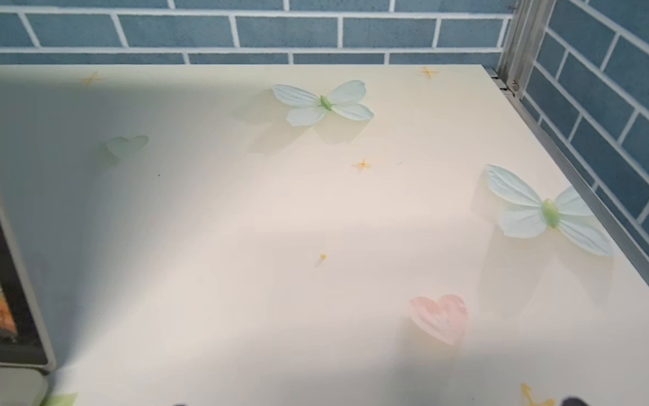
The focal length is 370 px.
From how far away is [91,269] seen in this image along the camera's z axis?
0.855 ft

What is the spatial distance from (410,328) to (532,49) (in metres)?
0.373

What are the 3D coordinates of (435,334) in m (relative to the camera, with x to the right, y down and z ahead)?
(0.069, 0.076, 0.222)

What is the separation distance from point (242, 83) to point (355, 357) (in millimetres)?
331

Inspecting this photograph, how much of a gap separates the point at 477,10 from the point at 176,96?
367mm

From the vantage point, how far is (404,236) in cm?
27.8

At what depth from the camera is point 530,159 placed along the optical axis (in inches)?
13.83

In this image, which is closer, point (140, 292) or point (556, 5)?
point (140, 292)

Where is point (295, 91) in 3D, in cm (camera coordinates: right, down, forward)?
(-2.9, -11.7, 42.7)

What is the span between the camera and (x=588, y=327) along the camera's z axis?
0.224m

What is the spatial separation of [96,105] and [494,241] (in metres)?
0.406

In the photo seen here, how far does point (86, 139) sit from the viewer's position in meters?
0.365

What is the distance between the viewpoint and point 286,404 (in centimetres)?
19.8

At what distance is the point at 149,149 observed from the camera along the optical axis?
354 millimetres

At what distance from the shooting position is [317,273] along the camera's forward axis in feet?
0.842

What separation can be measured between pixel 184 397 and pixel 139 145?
0.755ft

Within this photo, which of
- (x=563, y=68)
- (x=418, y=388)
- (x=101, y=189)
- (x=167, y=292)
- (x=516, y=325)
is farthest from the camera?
(x=563, y=68)

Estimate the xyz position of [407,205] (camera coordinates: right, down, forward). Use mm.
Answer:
(70, 2, 302)

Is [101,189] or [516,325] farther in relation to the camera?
[101,189]

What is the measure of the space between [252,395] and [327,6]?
391 mm

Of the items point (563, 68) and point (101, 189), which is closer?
point (101, 189)

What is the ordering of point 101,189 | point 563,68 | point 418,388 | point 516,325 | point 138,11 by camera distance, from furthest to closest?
point 138,11
point 563,68
point 101,189
point 516,325
point 418,388

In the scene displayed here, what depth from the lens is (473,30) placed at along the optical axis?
45.9cm
